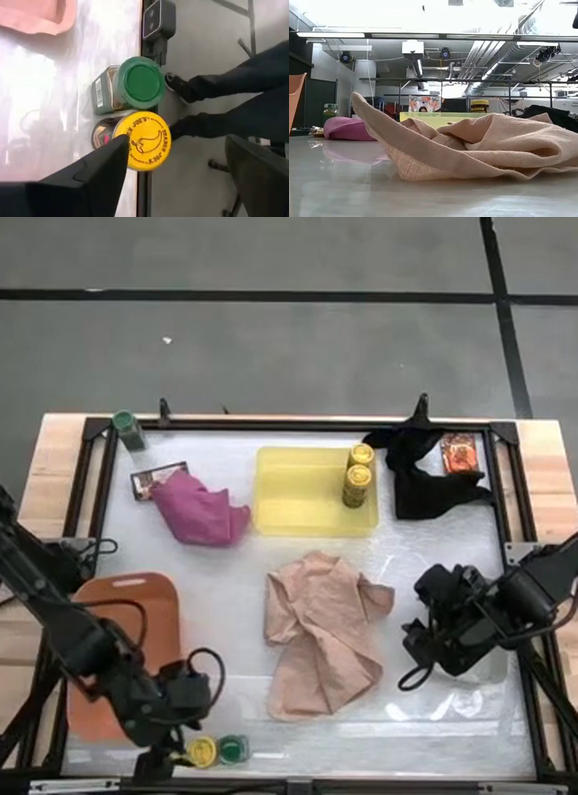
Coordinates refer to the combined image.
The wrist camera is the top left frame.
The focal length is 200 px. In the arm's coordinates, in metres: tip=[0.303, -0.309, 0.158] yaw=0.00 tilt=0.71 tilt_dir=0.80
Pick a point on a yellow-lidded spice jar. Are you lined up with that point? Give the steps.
Yellow-lidded spice jar: pixel (143, 140)
Where the gripper would land if it went straight down: (146, 143)
Gap right in the picture ~ -0.003 m
Gap up in the picture ~ 0.002 m
Picture right, in the arm's axes = (cos(yaw), sin(yaw)) = (cos(0.00), sin(0.00)) = (1.000, 0.000)
Picture up, in the arm's axes = (-sin(yaw), cos(yaw)) = (0.000, 1.000)
Move = gap right * picture right + gap up * picture up = -0.003 * (1.000, 0.000) + 0.002 * (0.000, 1.000) = (-0.003, 0.002) m
New position = tip + move = (0.303, -0.309) + (-0.003, 0.002) = (0.300, -0.307) m
Distance to move = sqrt((-0.003)**2 + 0.002**2) = 0.004 m
Lined up (within 0.02 m)? 0.004 < 0.02, so yes
